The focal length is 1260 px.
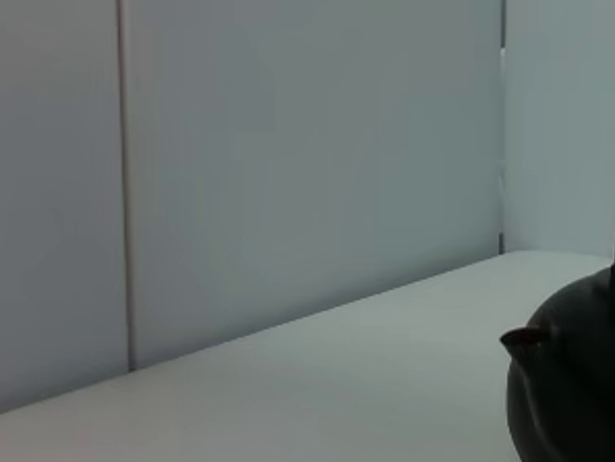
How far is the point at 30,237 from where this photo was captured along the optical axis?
629 millimetres

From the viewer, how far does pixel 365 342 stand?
0.731 meters

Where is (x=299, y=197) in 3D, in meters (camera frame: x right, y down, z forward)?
(-0.005, -0.021, 0.791)

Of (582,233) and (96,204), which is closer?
(96,204)

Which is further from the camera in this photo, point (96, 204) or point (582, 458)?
point (96, 204)

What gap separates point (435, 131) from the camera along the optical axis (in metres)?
0.910

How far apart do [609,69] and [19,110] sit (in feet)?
1.605

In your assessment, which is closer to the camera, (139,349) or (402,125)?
(139,349)

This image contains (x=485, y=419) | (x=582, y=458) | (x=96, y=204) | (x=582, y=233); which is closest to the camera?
(x=582, y=458)

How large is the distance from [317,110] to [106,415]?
267 mm

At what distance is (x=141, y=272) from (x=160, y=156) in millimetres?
64

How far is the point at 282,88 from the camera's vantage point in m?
0.768

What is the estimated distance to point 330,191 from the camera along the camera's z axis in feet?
2.678

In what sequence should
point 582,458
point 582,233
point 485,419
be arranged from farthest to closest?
point 582,233, point 485,419, point 582,458

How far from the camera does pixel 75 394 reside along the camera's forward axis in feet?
2.137

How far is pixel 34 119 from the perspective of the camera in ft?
2.042

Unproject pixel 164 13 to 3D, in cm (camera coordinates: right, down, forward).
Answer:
(-7.7, -11.7, 68.4)

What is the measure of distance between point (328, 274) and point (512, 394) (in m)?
0.366

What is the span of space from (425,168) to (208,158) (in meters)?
0.230

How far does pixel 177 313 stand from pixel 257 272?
0.070m

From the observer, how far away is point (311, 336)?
0.751 m

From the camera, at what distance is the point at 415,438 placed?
568 mm

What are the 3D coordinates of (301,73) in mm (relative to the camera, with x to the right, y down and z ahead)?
(-4, -98, 781)
